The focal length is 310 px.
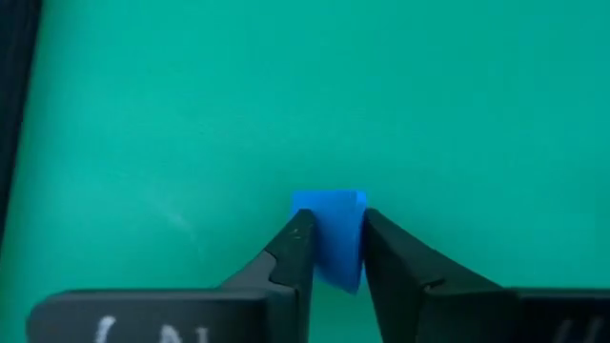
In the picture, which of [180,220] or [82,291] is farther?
[180,220]

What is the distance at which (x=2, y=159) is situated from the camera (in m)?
0.109

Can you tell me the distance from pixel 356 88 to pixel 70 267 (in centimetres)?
12.5

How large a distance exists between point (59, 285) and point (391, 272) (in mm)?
117

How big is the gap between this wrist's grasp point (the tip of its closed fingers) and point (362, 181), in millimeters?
21

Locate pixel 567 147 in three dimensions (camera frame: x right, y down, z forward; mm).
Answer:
(102, -11, 120)

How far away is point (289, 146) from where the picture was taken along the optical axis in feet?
0.384

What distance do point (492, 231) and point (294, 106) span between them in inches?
3.54

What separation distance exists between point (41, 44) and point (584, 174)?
214mm

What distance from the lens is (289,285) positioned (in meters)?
0.058

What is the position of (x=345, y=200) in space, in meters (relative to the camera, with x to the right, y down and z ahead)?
(0.012, 0.008, 0.094)

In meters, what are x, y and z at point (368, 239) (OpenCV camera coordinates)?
(0.018, 0.019, 0.092)

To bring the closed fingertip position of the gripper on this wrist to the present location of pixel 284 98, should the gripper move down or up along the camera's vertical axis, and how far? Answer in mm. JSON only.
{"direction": "up", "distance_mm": 48}

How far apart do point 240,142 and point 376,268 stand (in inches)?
2.58

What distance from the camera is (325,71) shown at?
0.119 metres

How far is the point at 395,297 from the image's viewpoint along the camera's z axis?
73mm

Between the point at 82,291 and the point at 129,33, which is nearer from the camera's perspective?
the point at 82,291

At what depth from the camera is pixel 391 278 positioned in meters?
0.075

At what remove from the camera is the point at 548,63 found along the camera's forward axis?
12.2 centimetres

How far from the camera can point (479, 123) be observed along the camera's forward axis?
0.121 m

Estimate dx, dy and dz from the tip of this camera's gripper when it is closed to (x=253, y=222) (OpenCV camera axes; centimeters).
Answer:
(-3.0, -0.1, 0.6)

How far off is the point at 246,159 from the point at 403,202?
6.2 centimetres

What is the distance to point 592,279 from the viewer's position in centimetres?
11.7

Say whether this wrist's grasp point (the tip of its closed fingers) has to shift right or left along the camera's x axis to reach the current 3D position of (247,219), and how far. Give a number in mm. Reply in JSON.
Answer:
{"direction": "left", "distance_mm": 32}
